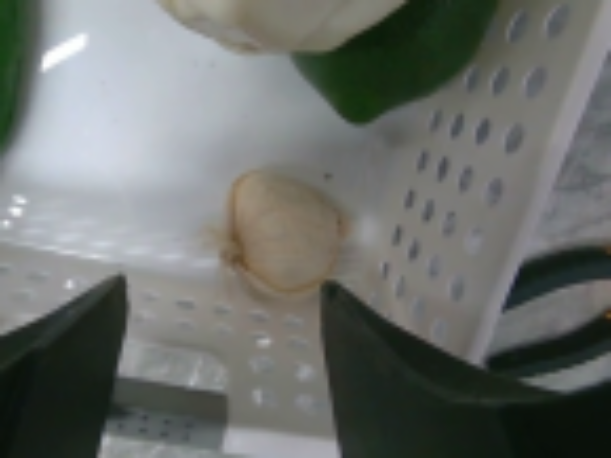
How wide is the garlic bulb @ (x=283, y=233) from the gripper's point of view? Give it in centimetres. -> Around 5.3 cm.
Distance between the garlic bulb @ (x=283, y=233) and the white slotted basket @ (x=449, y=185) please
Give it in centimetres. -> Around 6.7 cm.
